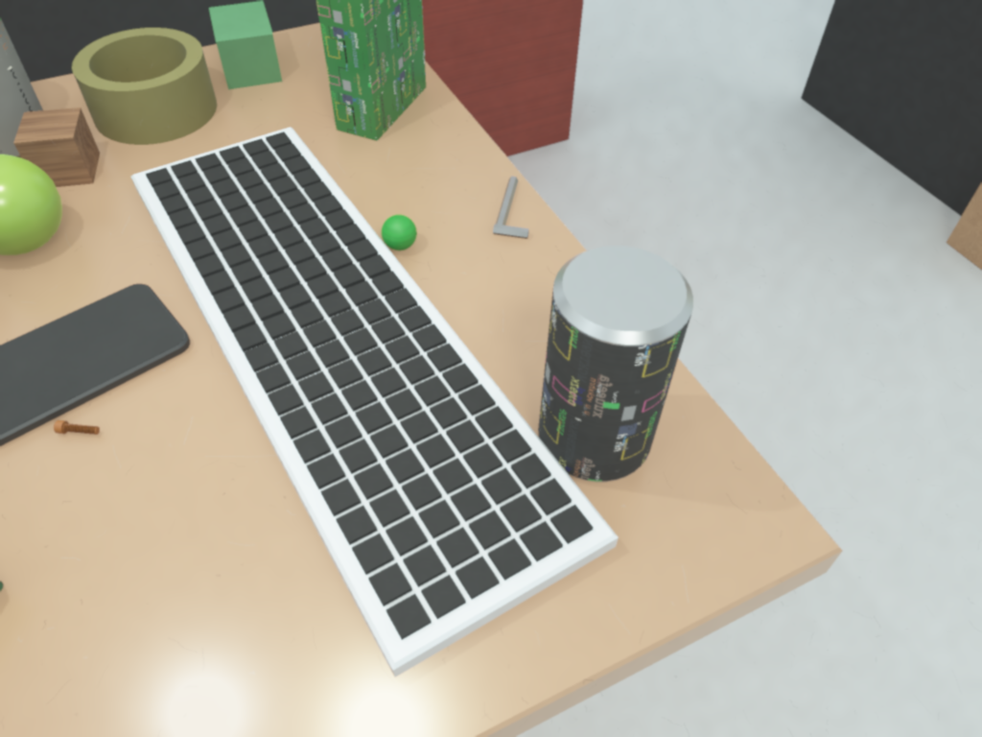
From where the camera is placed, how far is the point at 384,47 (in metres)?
0.612

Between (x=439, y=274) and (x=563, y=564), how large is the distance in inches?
9.32

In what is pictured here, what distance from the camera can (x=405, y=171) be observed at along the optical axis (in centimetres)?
62.6

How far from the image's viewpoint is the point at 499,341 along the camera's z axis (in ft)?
1.670

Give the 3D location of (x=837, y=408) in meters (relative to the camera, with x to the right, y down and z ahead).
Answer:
(0.667, 0.077, 1.511)

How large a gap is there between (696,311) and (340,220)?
1.242 metres

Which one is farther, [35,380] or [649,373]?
[35,380]

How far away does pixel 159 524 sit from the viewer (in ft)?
1.376

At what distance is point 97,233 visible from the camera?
1.873 feet

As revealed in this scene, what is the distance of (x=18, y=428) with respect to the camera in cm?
44.9

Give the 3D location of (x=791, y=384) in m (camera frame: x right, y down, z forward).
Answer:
(0.592, 0.031, 1.548)

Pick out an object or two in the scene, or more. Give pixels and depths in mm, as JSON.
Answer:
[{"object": "bolt", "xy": [74, 428], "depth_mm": 452}, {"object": "cube", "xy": [58, 145], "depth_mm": 580}]

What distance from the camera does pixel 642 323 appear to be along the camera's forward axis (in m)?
0.352

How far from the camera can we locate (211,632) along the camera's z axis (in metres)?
0.382

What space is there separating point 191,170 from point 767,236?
1528 mm

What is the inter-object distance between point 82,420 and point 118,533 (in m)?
0.085

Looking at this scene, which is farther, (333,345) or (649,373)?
(333,345)

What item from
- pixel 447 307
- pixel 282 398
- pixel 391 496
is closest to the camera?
pixel 391 496
